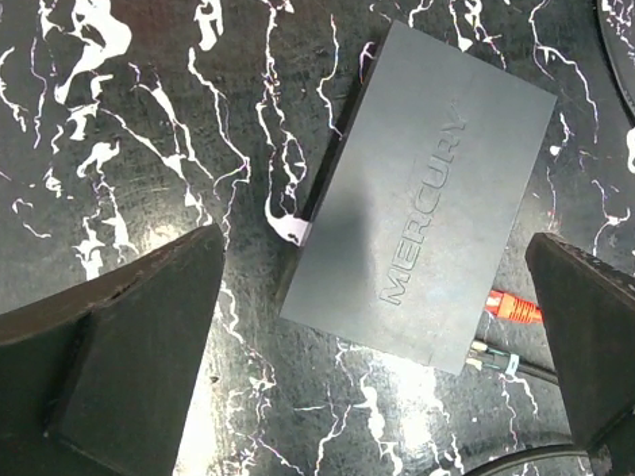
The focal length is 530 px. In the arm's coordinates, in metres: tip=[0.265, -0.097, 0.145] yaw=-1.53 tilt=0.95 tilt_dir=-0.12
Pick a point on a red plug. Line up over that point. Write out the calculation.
Red plug: at (510, 307)
Where the gripper would land: (331, 230)
Offset right in the image ~ 0.100 m
Offset up in the image ~ -0.042 m
Image right, in the arm's axes = (cos(yaw), sin(yaw)) = (cos(-1.53), sin(-1.53)) = (0.041, -0.999)
Image up, in the arm's axes = (-sin(yaw), cos(yaw)) = (0.999, 0.041)
Move = offset right * image right + offset up * image up = 0.100 * (0.041, -0.999) + (-0.042) * (0.999, 0.041) = (-0.038, -0.102) m
Target = tip + move = (0.265, -0.097) + (-0.038, -0.102) = (0.227, -0.199) m
Length of the move = sqrt((-0.038)**2 + (-0.102)**2) = 0.109 m
Lined up already (within 0.02 m)? 0.109 >= 0.02, so no
